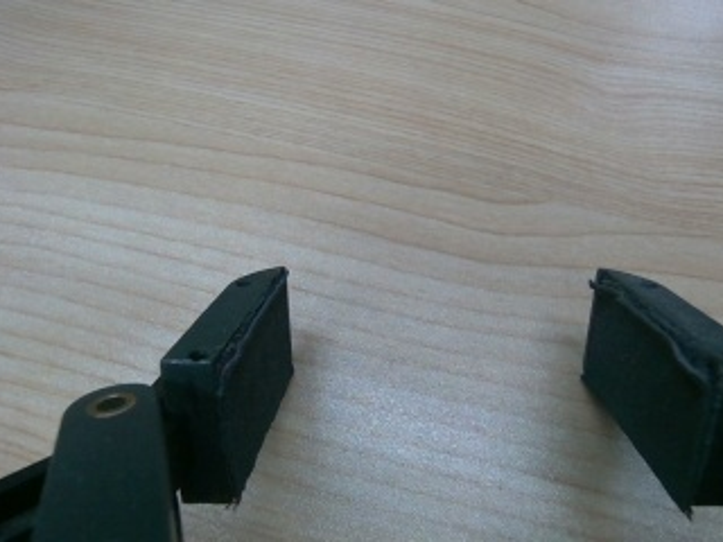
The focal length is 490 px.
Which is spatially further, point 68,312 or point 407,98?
point 407,98

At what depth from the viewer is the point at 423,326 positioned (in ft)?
0.36

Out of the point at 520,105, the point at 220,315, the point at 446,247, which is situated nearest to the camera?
the point at 220,315

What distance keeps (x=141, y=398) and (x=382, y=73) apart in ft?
0.40

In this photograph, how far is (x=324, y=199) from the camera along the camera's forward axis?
128mm

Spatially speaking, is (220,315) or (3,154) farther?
(3,154)

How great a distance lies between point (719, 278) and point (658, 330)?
0.06m

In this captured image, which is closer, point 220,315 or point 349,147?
point 220,315

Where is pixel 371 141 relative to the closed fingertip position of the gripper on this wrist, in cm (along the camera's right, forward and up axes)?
(-1.4, 2.6, 4.3)

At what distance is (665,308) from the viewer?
0.07 m

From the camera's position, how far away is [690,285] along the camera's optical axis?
0.11 meters

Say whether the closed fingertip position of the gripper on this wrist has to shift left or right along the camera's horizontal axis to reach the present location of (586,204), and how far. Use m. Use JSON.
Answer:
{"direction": "right", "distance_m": 0.041}

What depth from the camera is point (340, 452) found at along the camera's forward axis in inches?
3.84

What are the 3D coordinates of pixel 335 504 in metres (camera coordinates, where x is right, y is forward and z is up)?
(-0.005, 0.093, -0.044)

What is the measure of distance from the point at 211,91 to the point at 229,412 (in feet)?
0.38

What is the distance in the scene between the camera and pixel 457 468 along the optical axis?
94 mm

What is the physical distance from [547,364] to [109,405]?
8.2 cm

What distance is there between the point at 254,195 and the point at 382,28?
3.06 inches

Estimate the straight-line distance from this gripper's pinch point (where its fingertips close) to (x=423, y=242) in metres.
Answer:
0.02

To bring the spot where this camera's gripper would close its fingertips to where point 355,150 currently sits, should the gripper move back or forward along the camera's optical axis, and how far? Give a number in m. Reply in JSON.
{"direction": "forward", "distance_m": 0.025}

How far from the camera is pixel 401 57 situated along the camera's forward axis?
15.5 centimetres

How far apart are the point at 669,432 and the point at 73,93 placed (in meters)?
0.17

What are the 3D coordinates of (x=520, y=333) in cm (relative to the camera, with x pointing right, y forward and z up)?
(3.5, 10.7, -1.4)

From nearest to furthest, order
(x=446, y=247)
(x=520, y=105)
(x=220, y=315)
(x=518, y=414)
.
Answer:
(x=220, y=315)
(x=518, y=414)
(x=446, y=247)
(x=520, y=105)

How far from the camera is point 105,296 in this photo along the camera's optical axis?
0.387 ft

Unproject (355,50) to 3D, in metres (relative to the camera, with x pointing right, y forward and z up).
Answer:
(-0.002, 0.158, 0.071)

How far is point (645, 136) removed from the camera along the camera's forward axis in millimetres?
133
